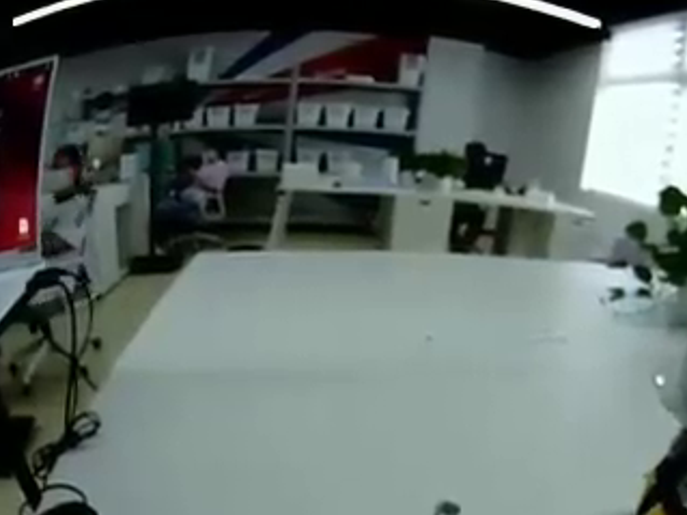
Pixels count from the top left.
viewer distance to the point at [561, 74]	489.2 cm
viewer distance to the point at [414, 132]	577.9 cm
viewer distance to the point at [541, 475]	38.9 cm
